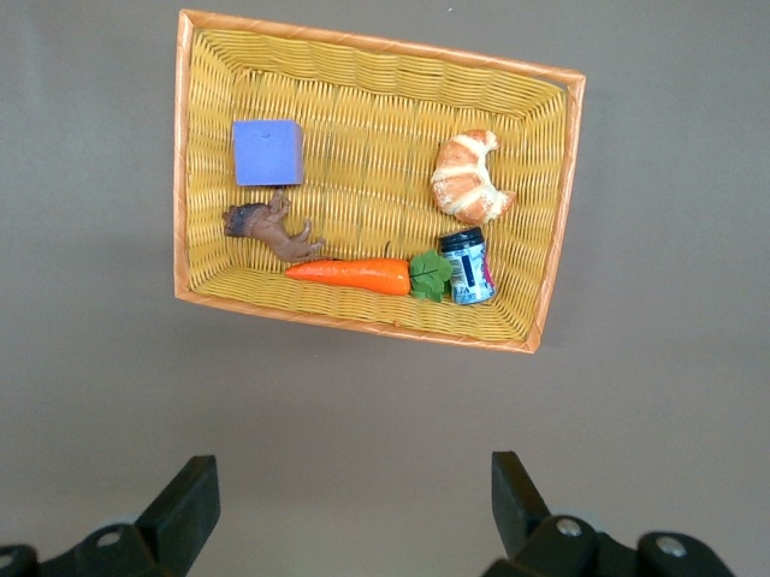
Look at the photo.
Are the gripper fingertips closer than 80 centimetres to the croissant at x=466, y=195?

Yes

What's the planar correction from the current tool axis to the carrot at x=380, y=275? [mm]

The alignment correction needed for the carrot at x=380, y=275 in the gripper frame is 6 millimetres right and 35 millimetres up.

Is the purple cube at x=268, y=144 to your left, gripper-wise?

Yes

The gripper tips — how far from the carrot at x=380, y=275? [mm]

About 353 millimetres from the carrot at x=380, y=275.

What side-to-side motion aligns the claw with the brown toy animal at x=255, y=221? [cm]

Something like 12.8 centimetres left.

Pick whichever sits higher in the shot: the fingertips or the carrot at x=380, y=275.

The carrot at x=380, y=275 is higher in the shot.

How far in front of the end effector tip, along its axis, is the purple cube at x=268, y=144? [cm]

Approx. 31.5 centimetres.

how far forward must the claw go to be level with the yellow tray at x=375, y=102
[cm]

36.7 centimetres forward.

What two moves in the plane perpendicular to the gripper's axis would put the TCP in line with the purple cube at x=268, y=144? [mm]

Move the gripper 103 millimetres left and 168 millimetres up.

